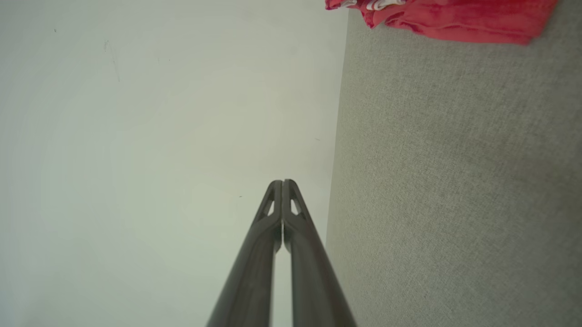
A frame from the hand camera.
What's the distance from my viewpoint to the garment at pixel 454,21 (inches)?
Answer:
4.9 inches.
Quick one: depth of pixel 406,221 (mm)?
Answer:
214 millimeters.
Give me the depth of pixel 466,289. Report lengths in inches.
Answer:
6.0 inches.
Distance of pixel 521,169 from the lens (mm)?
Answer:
117 millimeters.
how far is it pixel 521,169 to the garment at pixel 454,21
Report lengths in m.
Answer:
0.093 meters.
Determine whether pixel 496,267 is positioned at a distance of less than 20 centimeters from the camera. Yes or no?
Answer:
Yes.
